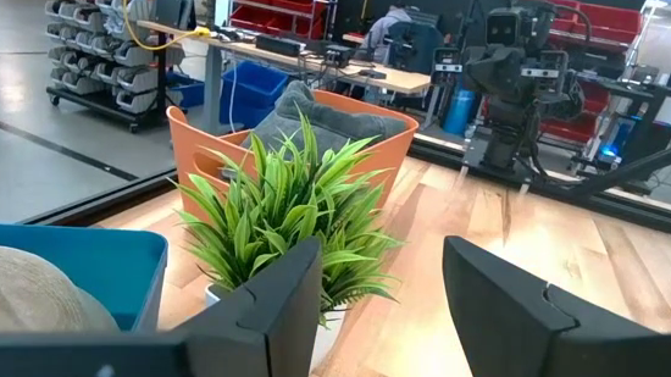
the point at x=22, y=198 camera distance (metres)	2.1
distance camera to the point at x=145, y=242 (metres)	0.3
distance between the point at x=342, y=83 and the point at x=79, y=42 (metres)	2.2
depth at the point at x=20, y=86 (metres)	3.7
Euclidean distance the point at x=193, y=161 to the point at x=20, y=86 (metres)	4.4
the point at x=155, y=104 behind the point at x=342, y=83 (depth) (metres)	1.0
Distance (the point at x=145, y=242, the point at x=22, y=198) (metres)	2.3
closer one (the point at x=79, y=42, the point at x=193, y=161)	point at x=193, y=161
